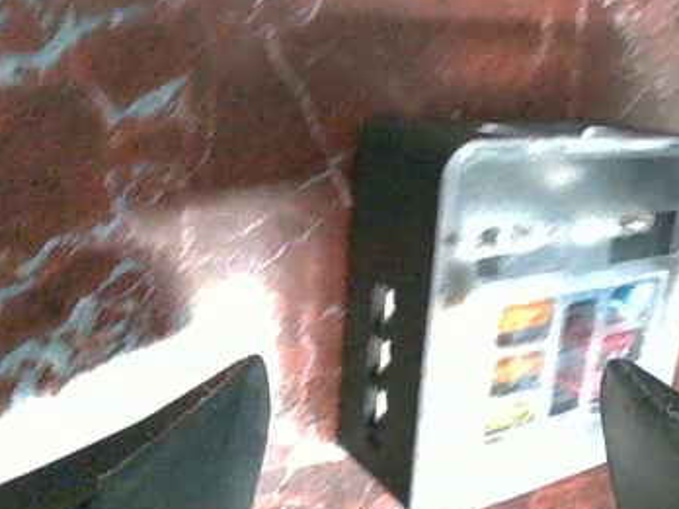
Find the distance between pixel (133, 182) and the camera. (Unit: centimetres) About 15.0 centimetres
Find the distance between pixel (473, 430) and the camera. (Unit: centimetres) About 16.7 centimetres
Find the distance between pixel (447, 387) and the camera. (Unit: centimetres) About 16.0 centimetres
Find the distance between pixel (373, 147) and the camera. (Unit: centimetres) About 16.7 centimetres
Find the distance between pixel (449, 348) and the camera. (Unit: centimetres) About 15.7 centimetres
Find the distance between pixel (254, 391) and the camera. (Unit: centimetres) About 13.9 centimetres
